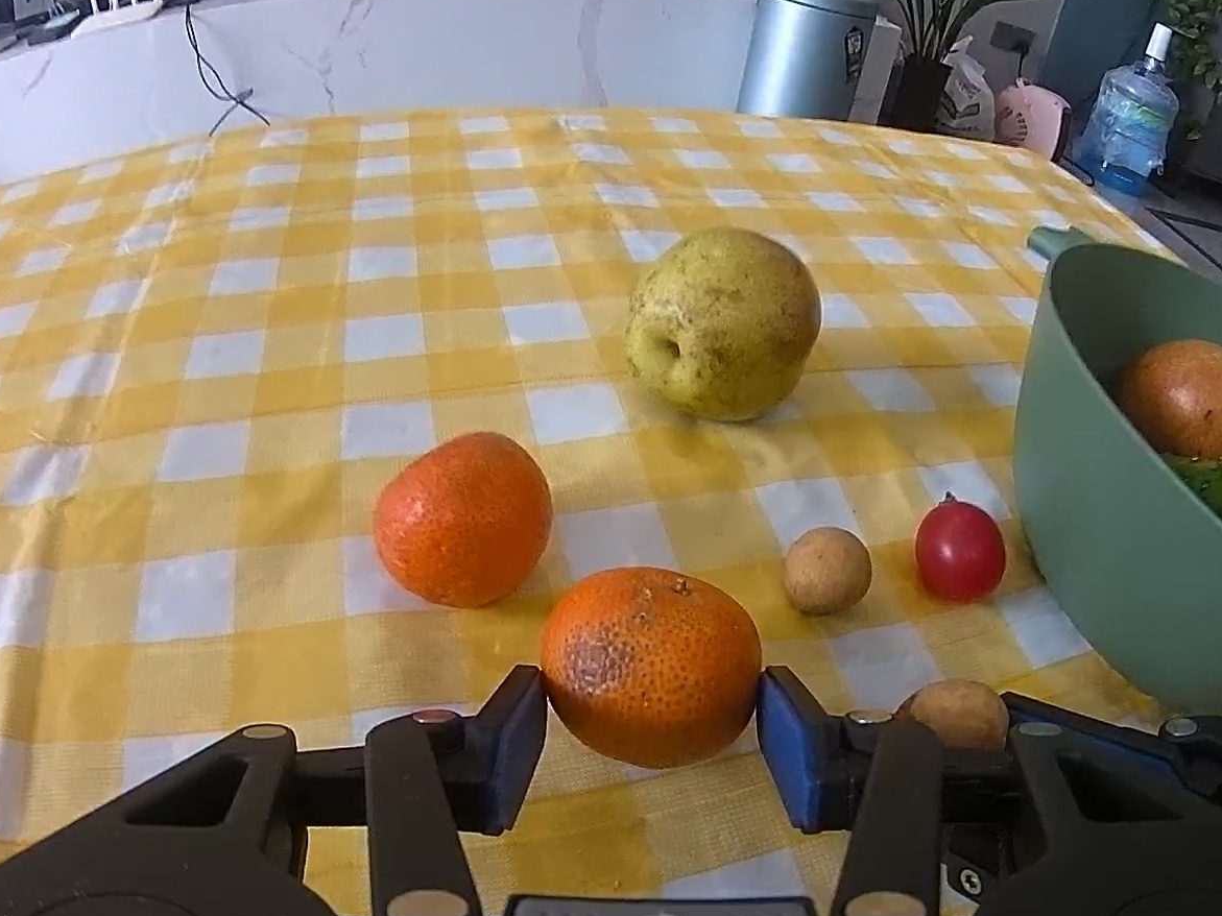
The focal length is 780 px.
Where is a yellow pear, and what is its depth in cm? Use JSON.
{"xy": [723, 321], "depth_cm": 22.1}
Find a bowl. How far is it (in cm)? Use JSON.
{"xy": [1075, 469], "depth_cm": 18.6}
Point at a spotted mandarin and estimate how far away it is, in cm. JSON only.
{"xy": [652, 661], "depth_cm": 13.5}
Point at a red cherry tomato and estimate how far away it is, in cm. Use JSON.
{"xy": [960, 552], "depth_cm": 21.2}
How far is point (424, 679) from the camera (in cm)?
18.1
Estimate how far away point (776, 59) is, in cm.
139.3
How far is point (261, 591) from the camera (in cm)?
18.9
